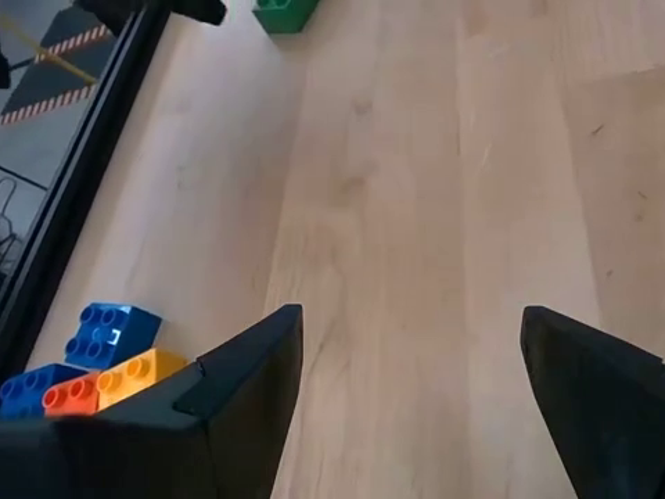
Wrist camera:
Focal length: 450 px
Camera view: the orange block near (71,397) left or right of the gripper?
left
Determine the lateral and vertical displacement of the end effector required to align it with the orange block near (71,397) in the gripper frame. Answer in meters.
left: 0.147 and down: 0.073
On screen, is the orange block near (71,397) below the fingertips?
yes
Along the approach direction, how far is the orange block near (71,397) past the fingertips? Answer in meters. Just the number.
0.068
